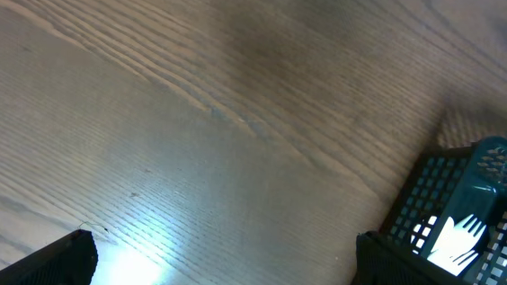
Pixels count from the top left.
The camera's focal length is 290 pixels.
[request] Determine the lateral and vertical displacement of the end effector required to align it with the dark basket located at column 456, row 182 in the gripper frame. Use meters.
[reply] 0.214 to the right, then 0.075 down
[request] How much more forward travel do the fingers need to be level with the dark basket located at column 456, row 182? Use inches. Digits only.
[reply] 5.9
